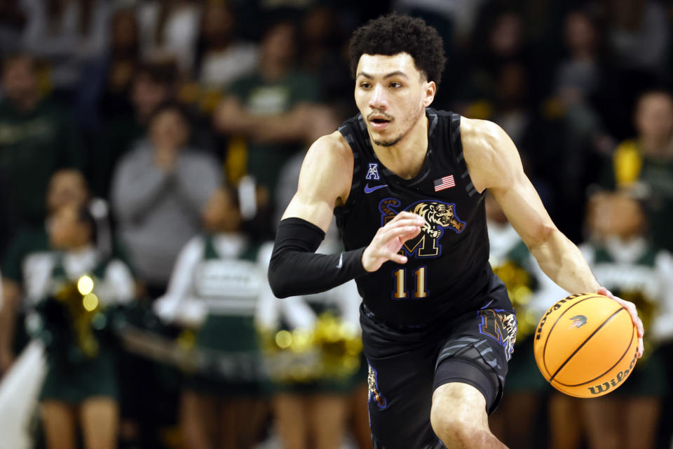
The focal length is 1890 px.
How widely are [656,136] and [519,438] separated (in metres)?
2.90

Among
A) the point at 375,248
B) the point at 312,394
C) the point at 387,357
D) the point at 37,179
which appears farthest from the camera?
the point at 37,179

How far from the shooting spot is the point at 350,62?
27.8 ft

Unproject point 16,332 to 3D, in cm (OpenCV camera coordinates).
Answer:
(-285, 96, 1684)

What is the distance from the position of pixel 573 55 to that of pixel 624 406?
166 inches

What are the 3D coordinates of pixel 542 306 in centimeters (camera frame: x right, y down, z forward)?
(162, 65, 1488)

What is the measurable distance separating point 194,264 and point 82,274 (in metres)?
1.02

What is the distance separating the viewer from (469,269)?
8.62 m

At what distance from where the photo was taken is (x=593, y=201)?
1579 cm

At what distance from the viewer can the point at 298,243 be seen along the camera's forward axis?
7.88m

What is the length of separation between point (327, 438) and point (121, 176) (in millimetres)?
4005

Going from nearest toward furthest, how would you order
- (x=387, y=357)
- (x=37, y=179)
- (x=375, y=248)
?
(x=375, y=248) → (x=387, y=357) → (x=37, y=179)

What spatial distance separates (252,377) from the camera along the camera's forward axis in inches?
601

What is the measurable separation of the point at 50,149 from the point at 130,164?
1.05 meters

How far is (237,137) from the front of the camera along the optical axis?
1805 centimetres

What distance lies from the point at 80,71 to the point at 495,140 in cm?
1202

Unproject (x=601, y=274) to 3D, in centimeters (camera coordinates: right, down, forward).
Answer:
(213, 40, 1516)

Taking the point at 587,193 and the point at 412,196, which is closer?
the point at 412,196

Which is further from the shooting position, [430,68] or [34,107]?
[34,107]

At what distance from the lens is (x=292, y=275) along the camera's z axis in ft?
25.1

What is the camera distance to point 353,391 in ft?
49.7

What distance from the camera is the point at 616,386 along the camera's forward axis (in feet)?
26.4
